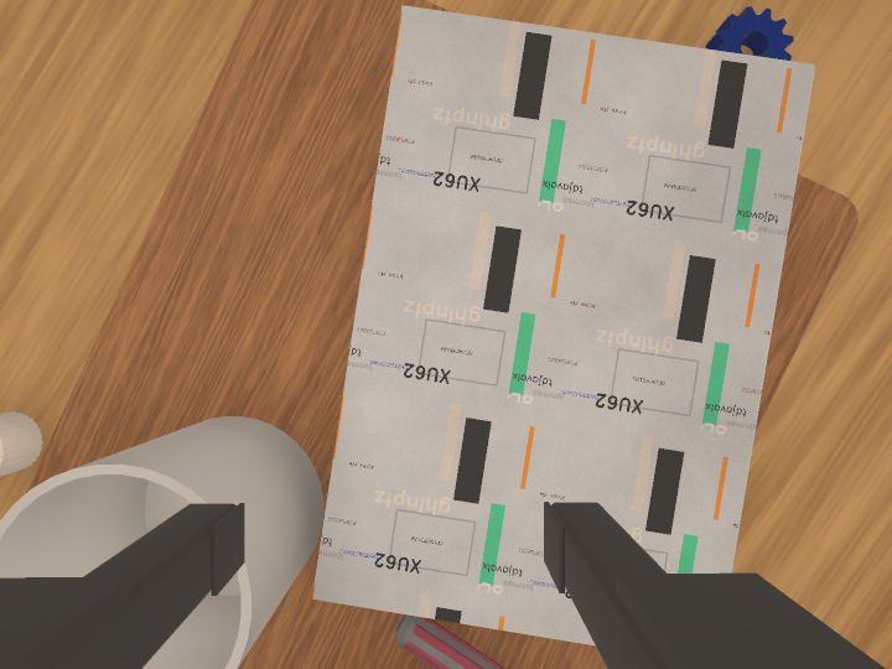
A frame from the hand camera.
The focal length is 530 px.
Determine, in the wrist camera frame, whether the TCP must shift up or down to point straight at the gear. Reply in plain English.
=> Up, in its own frame.
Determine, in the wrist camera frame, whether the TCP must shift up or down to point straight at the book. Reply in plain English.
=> Up, in its own frame.
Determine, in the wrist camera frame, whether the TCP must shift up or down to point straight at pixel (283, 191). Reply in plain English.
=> Up, in its own frame.
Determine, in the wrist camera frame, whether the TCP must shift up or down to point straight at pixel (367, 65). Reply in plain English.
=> Up, in its own frame.
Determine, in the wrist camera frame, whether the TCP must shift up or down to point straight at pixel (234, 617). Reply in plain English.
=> Down, in its own frame.
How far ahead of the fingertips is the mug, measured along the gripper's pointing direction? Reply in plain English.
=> Still 9.3 centimeters.
